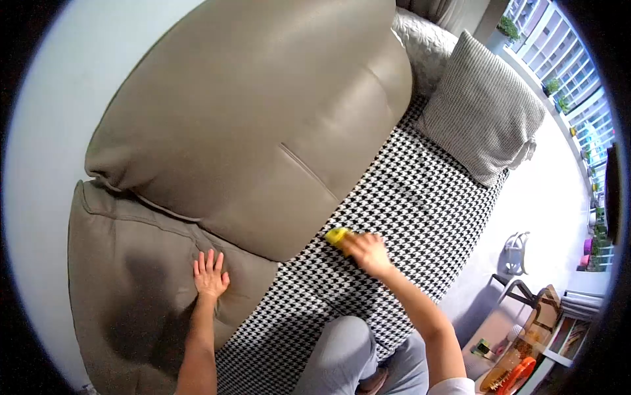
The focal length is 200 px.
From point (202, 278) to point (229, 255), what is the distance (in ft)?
0.366

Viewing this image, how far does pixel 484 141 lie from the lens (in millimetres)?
417

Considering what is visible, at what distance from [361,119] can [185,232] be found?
491 mm

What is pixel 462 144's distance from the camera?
482 mm

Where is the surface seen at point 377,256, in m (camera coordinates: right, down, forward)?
(0.170, 0.157, 0.481)

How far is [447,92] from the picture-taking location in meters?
0.445

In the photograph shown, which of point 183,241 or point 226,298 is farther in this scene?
point 226,298

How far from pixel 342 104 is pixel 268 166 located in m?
0.214

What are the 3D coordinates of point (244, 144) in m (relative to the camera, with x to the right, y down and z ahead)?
(-0.137, -0.101, 0.389)

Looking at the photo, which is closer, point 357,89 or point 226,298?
point 357,89

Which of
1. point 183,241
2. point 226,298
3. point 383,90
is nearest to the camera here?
point 183,241

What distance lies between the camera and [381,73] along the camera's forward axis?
44.3 cm

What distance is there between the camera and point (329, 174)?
46.8 centimetres

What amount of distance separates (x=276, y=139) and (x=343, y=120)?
157mm

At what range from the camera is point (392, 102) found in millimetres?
493

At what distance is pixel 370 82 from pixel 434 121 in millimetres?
258

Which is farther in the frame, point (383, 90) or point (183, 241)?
point (383, 90)

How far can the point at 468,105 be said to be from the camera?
0.406 meters

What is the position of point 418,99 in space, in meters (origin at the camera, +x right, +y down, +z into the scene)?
(0.399, -0.352, 0.617)

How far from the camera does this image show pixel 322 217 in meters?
0.537

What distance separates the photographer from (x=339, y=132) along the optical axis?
1.423ft

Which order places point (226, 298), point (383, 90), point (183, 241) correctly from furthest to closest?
point (226, 298), point (383, 90), point (183, 241)

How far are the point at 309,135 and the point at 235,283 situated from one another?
0.440m
